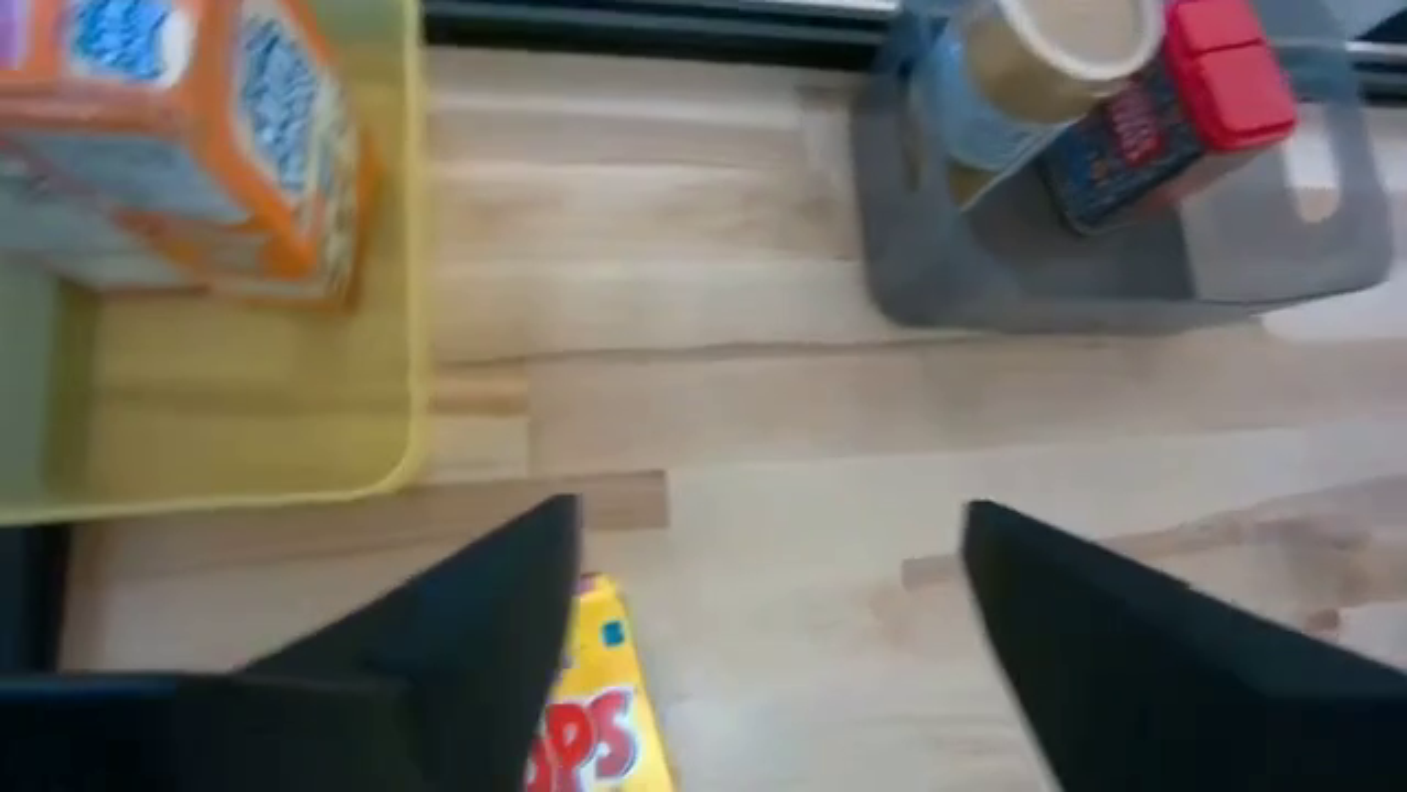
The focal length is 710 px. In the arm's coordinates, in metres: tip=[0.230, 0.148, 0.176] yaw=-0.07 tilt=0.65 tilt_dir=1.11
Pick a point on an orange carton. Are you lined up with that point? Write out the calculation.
Orange carton: pixel (187, 133)
Spot straight below the gripper: (611, 561)
Error right in the picture ≈ -0.114 m
Error up in the picture ≈ 0.088 m
Picture right, in the arm's axes = (cos(yaw), sin(yaw)) = (cos(-0.07), sin(-0.07)) = (0.998, -0.070)
Picture up, in the arm's axes = (-sin(yaw), cos(yaw)) = (0.070, 0.998)
Move = error right × picture right + error up × picture up = -0.114 × (0.998, -0.070) + 0.088 × (0.070, 0.998) = (-0.108, 0.096) m
Goal = tip + move = (0.230, 0.148) + (-0.108, 0.096) = (0.122, 0.244) m
Distance to move = √((-0.108)² + 0.096²) = 0.144 m
Lined up (within 0.02 m)? 0.144 ≥ 0.02, so no
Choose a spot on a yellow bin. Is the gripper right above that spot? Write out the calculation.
Yellow bin: pixel (374, 419)
Spot straight below the gripper: (611, 561)
Error right in the picture ≈ -0.089 m
Error up in the picture ≈ 0.051 m
Picture right, in the arm's axes = (cos(yaw), sin(yaw)) = (cos(-0.07), sin(-0.07)) = (0.998, -0.070)
Picture up, in the arm's axes = (-sin(yaw), cos(yaw)) = (0.070, 0.998)
Move = error right × picture right + error up × picture up = -0.089 × (0.998, -0.070) + 0.051 × (0.070, 0.998) = (-0.085, 0.057) m
Goal = tip + move = (0.230, 0.148) + (-0.085, 0.057) = (0.145, 0.205) m
Distance to move = √((-0.085)² + 0.057²) = 0.102 m
Lined up (within 0.02 m)? 0.102 ≥ 0.02, so no
